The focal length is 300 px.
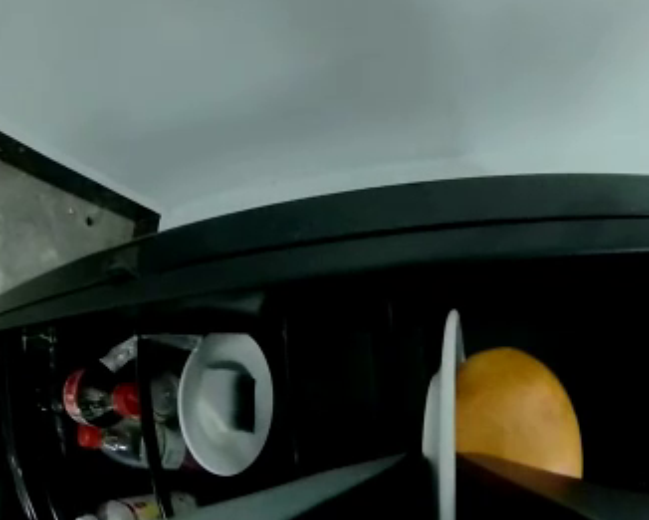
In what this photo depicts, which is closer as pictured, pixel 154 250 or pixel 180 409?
pixel 154 250

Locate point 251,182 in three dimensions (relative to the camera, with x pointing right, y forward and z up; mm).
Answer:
(-142, 605, 149)

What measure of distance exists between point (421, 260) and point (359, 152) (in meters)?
0.442

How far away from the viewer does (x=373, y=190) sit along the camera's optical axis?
112 millimetres

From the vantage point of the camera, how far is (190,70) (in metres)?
0.365

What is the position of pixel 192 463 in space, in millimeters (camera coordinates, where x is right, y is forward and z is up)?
(-204, 373, -271)

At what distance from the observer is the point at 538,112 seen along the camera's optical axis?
13.69 inches

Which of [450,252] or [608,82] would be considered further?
[608,82]

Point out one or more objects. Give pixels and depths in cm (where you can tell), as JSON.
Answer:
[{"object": "white round container", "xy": [227, 397], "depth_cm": 28.9}, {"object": "plate", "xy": [444, 401]}, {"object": "orange", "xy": [520, 415]}]

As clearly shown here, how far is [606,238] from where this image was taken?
0.076 metres

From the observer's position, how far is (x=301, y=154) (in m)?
0.518

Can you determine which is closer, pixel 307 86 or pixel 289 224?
pixel 289 224

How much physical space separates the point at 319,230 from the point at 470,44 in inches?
12.99

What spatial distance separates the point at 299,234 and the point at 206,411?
0.770ft

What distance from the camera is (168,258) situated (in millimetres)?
143

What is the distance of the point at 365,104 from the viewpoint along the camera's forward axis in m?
0.405

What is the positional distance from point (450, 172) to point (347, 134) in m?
0.181

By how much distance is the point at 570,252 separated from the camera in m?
0.081
